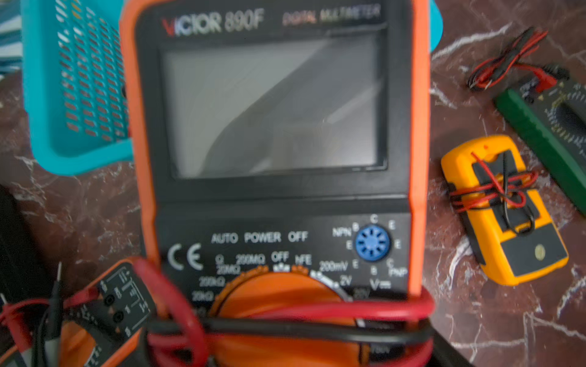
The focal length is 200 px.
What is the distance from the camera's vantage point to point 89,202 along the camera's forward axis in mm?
262

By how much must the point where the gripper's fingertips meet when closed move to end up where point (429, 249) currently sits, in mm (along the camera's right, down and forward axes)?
(160, 23, 145)

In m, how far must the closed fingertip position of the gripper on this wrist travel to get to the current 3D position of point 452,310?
0.235

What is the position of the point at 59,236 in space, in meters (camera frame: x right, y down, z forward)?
(-0.290, 0.063, 0.254)

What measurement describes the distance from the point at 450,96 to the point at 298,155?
1.046 feet

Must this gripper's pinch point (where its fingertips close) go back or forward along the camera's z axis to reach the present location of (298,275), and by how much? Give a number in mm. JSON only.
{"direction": "back", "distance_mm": 36}

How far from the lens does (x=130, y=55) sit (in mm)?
60

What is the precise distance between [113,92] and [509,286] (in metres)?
0.498

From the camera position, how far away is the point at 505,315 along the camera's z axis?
0.224m

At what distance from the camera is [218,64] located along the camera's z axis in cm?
6.0

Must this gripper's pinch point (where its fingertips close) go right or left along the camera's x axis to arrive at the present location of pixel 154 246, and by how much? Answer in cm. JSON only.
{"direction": "left", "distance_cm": 4.2}

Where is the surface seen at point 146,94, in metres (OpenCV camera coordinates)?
(-0.043, -0.024, 0.061)

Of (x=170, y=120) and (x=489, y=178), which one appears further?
(x=489, y=178)

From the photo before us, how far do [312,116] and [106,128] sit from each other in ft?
0.842

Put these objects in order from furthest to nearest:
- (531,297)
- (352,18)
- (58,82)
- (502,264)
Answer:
(531,297) > (502,264) > (58,82) > (352,18)

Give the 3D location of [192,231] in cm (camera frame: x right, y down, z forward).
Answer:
(-3.0, 1.3, 6.1)

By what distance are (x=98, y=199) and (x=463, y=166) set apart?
0.435 m

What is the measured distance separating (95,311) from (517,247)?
0.425m

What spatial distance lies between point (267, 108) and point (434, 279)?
27.2 centimetres

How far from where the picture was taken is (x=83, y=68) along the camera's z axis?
213mm

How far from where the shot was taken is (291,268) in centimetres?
6.0

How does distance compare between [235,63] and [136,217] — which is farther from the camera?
[136,217]

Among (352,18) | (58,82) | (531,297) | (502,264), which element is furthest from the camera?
(531,297)

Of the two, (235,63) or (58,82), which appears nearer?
(235,63)

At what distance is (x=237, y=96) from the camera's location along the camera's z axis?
0.061 m

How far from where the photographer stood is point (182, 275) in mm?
62

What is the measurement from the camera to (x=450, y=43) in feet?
0.958
